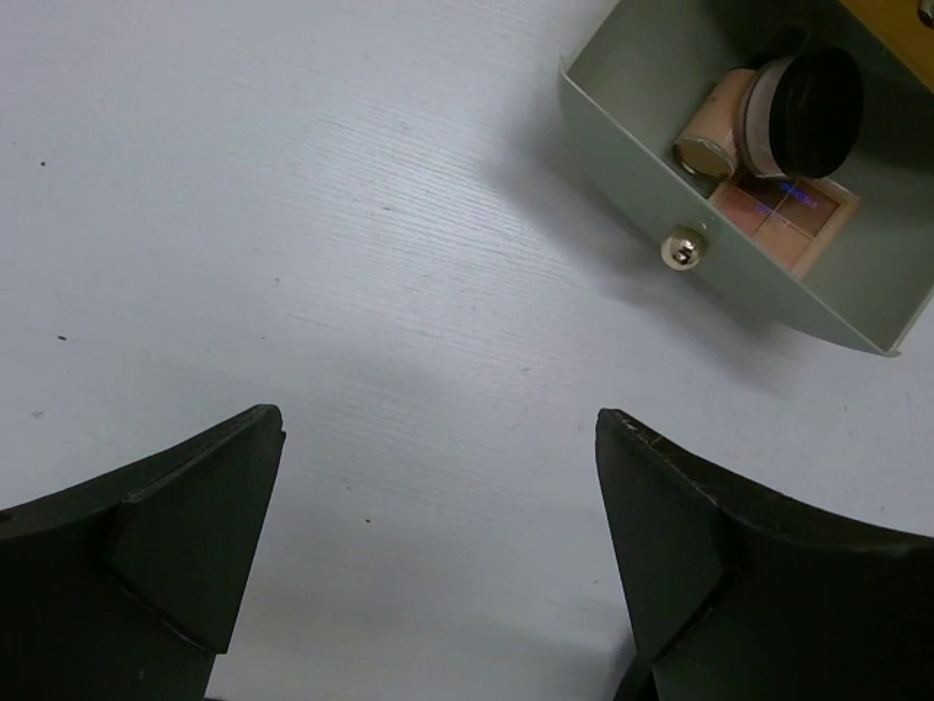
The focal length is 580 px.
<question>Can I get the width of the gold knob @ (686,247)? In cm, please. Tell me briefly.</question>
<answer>Probably around 2 cm.</answer>
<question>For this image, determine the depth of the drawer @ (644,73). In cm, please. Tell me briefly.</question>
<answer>About 31 cm from the camera.</answer>
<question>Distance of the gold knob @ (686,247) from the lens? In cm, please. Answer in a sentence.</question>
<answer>I'd estimate 29 cm.</answer>
